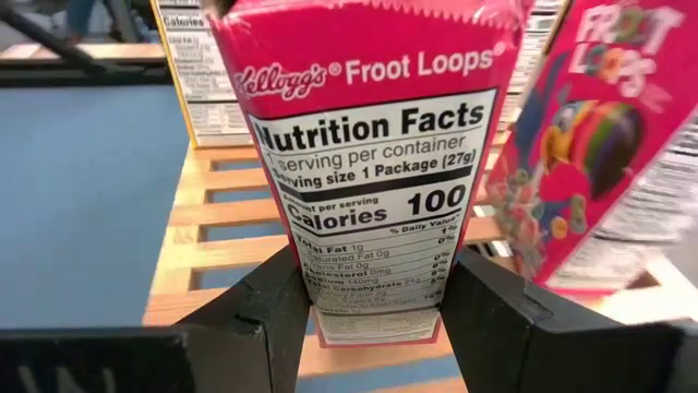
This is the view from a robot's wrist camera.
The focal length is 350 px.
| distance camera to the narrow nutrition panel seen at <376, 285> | 3.5 inches |
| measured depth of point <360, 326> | 4.1 inches |
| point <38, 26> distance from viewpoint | 21.8 inches |
